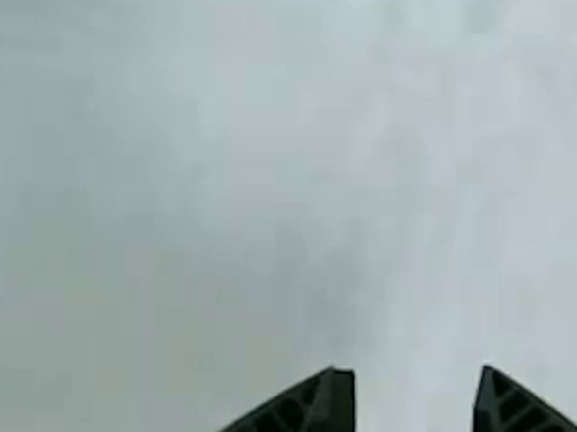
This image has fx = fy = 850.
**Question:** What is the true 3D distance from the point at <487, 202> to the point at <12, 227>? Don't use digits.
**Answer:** eleven centimetres

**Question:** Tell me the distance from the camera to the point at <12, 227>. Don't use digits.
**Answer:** twenty centimetres

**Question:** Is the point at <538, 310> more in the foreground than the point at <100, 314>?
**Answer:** yes

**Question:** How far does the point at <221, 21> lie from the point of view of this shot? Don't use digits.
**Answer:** twenty centimetres

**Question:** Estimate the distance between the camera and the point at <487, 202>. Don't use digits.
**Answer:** seventeen centimetres

